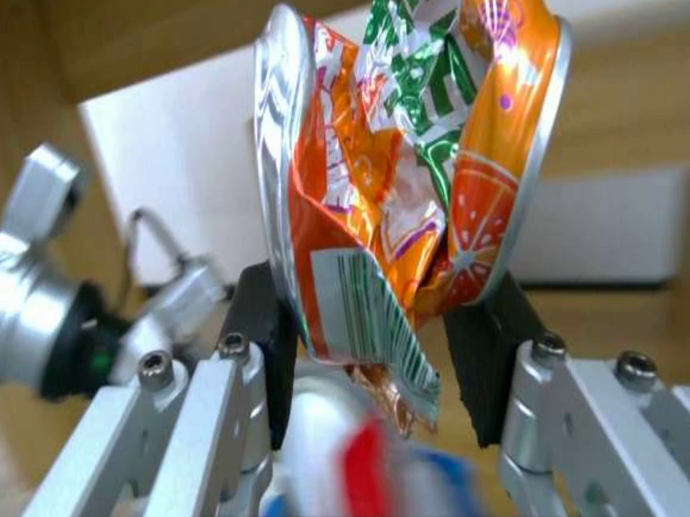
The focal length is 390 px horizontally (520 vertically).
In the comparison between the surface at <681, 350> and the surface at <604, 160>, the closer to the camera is the surface at <604, 160>.
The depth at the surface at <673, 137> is 33 centimeters.
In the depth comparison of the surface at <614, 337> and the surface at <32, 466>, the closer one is the surface at <614, 337>.
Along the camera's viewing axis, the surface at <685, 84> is 31 centimeters out.
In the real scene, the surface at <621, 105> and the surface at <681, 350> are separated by 41 centimeters, point to point.
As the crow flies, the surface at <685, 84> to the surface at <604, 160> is 7 centimeters.
